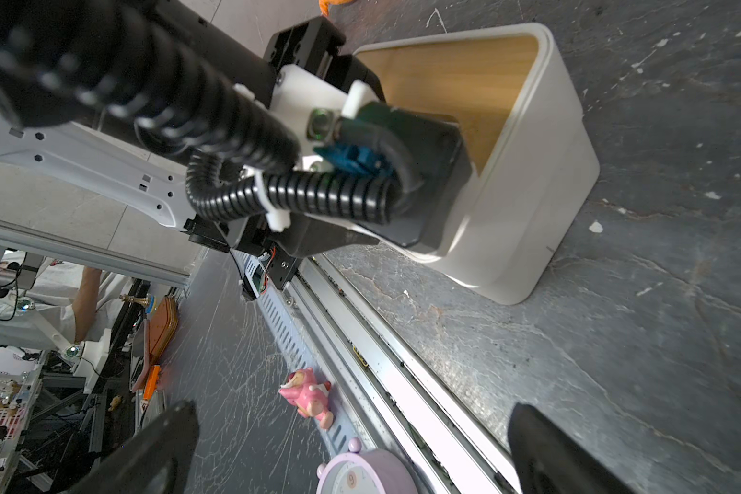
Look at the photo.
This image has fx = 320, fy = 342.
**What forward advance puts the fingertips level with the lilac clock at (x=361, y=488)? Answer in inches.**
3

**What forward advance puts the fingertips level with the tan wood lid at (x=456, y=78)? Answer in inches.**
6

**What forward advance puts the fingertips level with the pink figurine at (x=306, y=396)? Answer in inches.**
6

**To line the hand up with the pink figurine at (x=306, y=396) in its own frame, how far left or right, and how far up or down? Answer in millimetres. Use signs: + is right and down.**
[-52, 185]

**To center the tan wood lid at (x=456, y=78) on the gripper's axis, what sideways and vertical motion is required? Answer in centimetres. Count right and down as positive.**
[5, -8]

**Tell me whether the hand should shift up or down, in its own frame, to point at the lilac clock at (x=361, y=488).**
down

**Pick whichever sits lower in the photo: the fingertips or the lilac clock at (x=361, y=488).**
the lilac clock at (x=361, y=488)

